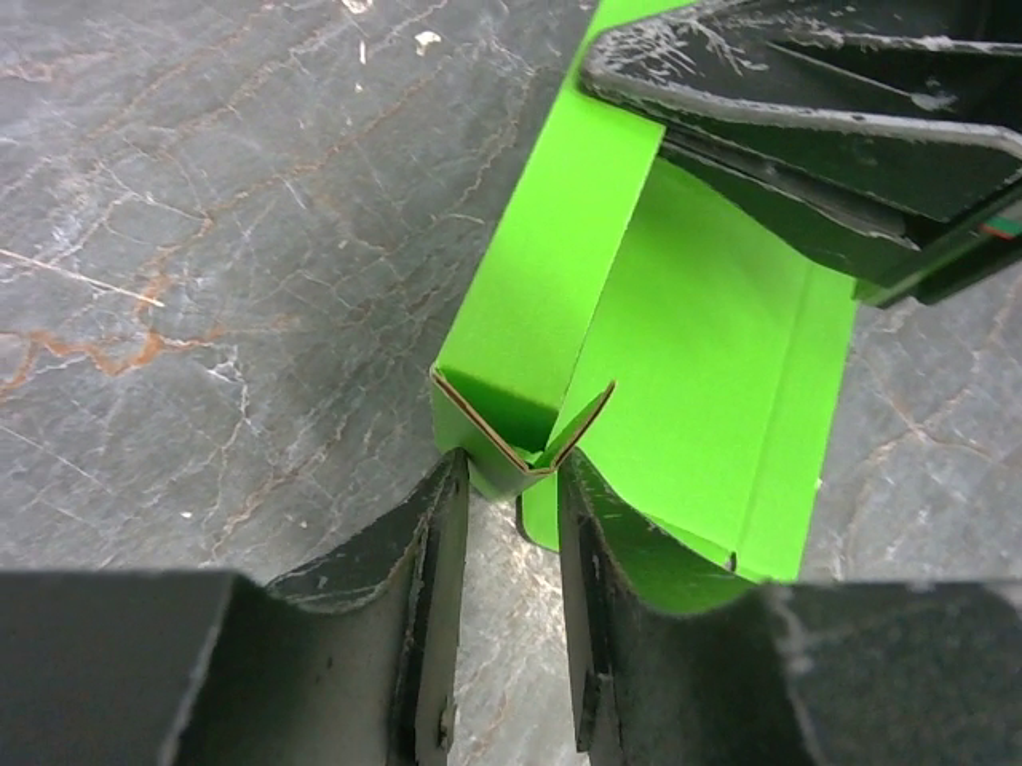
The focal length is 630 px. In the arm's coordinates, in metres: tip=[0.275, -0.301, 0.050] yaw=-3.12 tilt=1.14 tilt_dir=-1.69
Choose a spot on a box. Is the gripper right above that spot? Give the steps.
Box: pixel (703, 367)
Where the gripper would land: (510, 466)
Gap right in the image: about 0.079 m
Gap up in the image: about 0.040 m
Image right, in the arm's axes = (cos(yaw), sin(yaw)) = (cos(-3.12), sin(-3.12)) = (-1.000, -0.022)
Image up, in the arm's axes = (-sin(yaw), cos(yaw)) = (0.022, -1.000)
Move = gap right * image right + gap up * image up = 0.079 * (-1.000, -0.022) + 0.040 * (0.022, -1.000) = (-0.078, -0.042) m
Target = tip + move = (0.275, -0.301) + (-0.078, -0.042) = (0.197, -0.343) m
Length of the move = sqrt((-0.078)^2 + (-0.042)^2) = 0.089 m
Lined up (within 0.02 m)? 0.089 >= 0.02, so no
